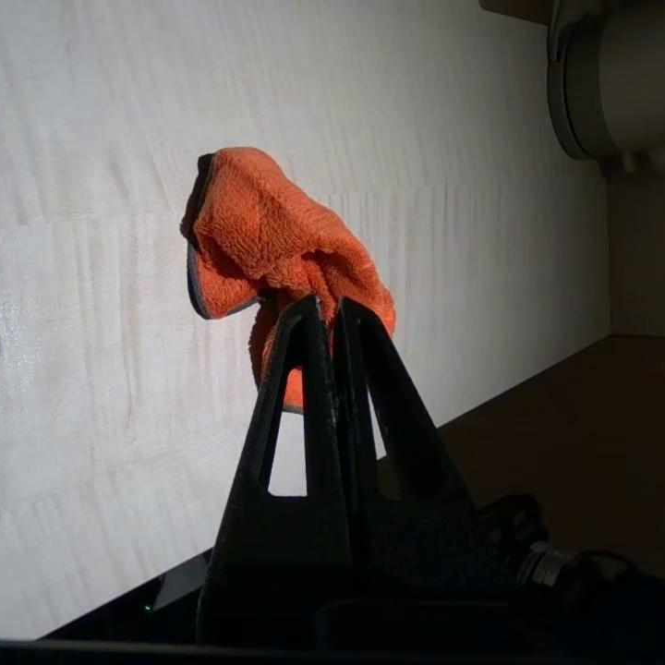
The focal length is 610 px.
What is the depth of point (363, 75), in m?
0.438
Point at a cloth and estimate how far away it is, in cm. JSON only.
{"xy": [272, 231], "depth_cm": 30.7}
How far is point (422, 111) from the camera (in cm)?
48.8
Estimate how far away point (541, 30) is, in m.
0.603
